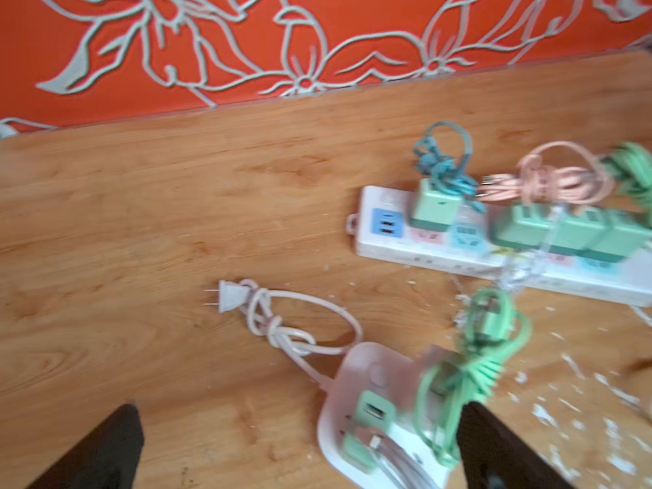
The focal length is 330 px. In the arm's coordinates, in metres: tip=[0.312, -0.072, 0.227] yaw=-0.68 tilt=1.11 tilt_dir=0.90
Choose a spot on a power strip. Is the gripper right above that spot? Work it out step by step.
Power strip: at (458, 251)
Where the gripper would land: (302, 469)
Error right in the picture ≈ 0.165 m
Error up in the picture ≈ 0.173 m
Picture right, in the arm's axes = (cos(yaw), sin(yaw)) = (cos(-0.68), sin(-0.68)) = (0.778, -0.629)
Picture up, in the arm's axes = (-sin(yaw), cos(yaw)) = (0.629, 0.778)
Move = error right × picture right + error up × picture up = 0.165 × (0.778, -0.629) + 0.173 × (0.629, 0.778) = (0.237, 0.031) m
Goal = tip + move = (0.312, -0.072) + (0.237, 0.031) = (0.549, -0.041) m
Distance to move = √(0.237² + 0.031²) = 0.239 m
Lined up (within 0.02 m)? 0.239 ≥ 0.02, so no
